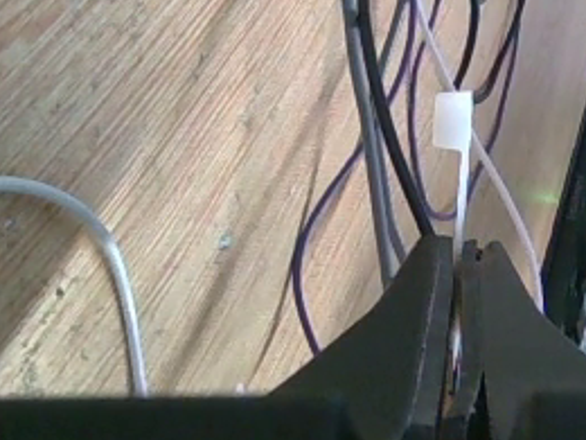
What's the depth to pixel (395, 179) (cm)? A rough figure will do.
about 26 centimeters

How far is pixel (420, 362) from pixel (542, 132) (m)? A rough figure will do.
about 0.36 meters

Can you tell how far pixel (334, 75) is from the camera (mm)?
about 211 millimeters

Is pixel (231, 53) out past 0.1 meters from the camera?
yes

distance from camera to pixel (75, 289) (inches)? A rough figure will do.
about 6 inches

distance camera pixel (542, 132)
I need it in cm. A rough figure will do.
about 43 centimeters

